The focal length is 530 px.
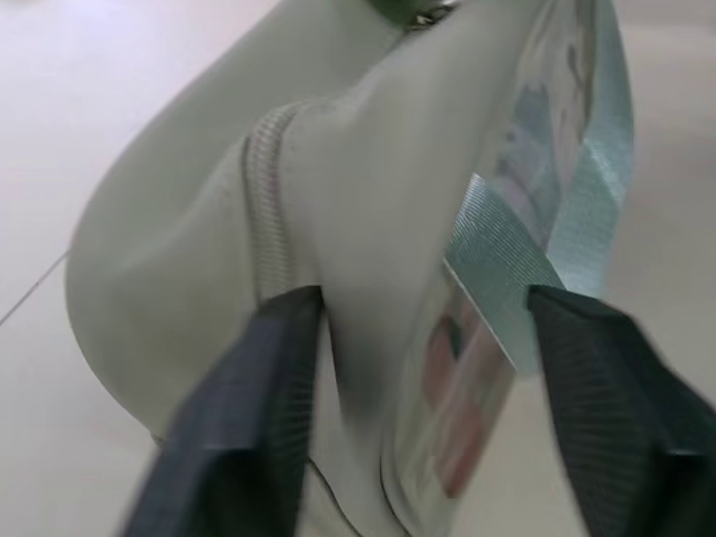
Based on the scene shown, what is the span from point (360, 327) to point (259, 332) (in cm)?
2.2

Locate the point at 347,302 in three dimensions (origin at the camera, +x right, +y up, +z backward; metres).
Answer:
(-0.002, -0.006, -0.095)

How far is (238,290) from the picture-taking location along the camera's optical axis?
10.8 centimetres

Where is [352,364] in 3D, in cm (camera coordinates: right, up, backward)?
(-0.1, -1.7, -9.5)

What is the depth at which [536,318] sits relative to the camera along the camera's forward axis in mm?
96

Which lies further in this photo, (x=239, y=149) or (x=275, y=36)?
(x=275, y=36)

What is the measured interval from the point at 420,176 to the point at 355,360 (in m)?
0.035

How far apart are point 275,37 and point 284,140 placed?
59 mm

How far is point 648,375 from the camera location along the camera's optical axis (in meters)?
0.067

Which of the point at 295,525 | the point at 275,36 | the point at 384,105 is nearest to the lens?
the point at 295,525

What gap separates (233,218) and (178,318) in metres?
0.026

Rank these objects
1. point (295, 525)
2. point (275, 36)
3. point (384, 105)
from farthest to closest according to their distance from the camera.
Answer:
point (275, 36) > point (384, 105) > point (295, 525)

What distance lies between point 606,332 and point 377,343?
0.038 m

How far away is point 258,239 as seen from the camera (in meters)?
0.106

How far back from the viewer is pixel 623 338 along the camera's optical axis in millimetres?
73

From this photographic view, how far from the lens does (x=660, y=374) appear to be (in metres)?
0.067

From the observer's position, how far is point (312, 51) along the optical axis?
0.497ft

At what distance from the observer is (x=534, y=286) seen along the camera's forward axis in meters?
0.100

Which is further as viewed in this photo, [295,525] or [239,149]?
[239,149]

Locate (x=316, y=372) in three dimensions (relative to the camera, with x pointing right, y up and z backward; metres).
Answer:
(-0.007, -0.017, -0.086)

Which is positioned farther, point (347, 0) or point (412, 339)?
point (347, 0)

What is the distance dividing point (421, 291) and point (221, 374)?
1.44 inches

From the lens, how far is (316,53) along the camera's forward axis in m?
0.152
